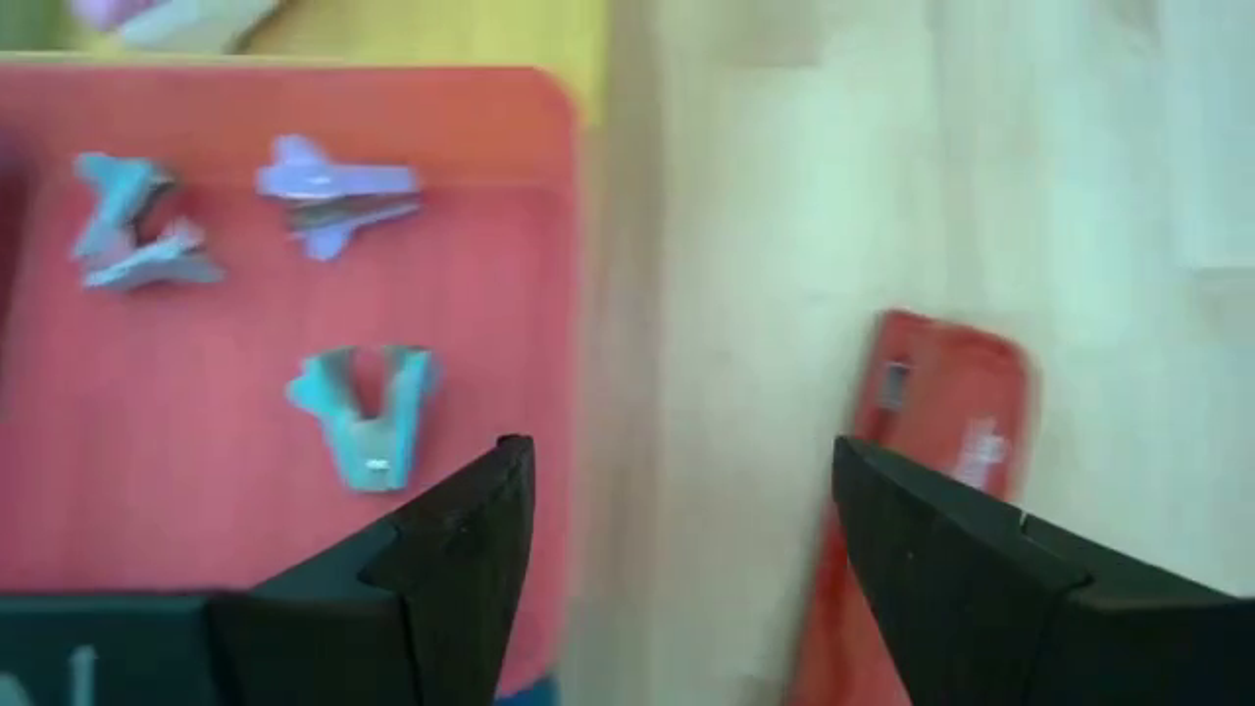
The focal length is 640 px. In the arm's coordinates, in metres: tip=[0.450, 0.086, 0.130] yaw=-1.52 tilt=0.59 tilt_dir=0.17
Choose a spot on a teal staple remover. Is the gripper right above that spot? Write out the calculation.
Teal staple remover: at (373, 442)
Spot straight below the gripper: (690, 492)
Offset right in the image ≈ -0.115 m
Offset up in the image ≈ 0.018 m
Image right, in the arm's axes = (cos(yaw), sin(yaw)) = (cos(-1.52), sin(-1.52)) = (0.051, -0.999)
Image up, in the arm's axes = (-sin(yaw), cos(yaw)) = (0.999, 0.051)
Move = offset right · image right + offset up · image up = -0.115 · (0.051, -0.999) + 0.018 · (0.999, 0.051) = (0.012, 0.116) m
Target = tip + move = (0.450, 0.086) + (0.012, 0.116) = (0.462, 0.202) m
Distance to move = √(0.012² + 0.116²) = 0.117 m
Lined up (within 0.02 m)? 0.117 ≥ 0.02, so no
